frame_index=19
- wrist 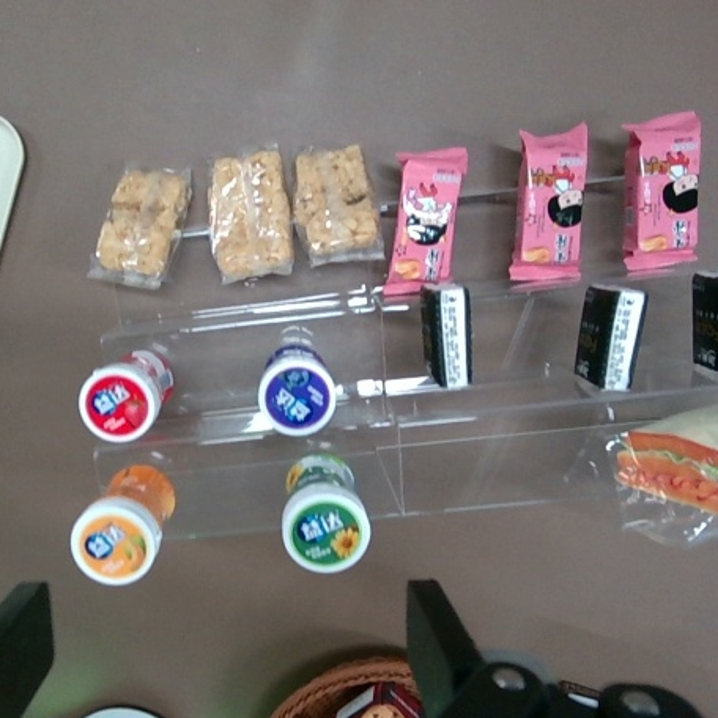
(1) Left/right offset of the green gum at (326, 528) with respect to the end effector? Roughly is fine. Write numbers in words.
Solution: right: forty-two millimetres
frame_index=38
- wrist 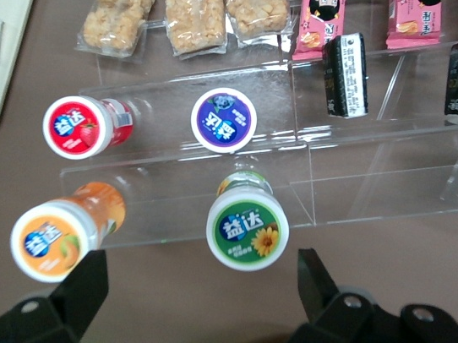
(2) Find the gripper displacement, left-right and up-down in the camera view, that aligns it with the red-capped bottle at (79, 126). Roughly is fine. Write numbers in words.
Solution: left: one hundred fifteen millimetres, then up: fifty millimetres
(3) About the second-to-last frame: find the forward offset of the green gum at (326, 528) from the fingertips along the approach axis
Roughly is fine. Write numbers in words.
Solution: two hundred sixteen millimetres
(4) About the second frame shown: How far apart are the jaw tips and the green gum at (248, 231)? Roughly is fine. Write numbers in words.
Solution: sixty-five millimetres
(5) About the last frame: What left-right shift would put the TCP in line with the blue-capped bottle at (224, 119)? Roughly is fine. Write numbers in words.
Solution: right: eight millimetres
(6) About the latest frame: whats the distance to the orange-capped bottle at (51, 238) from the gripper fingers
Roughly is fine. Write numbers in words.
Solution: one hundred twenty-seven millimetres
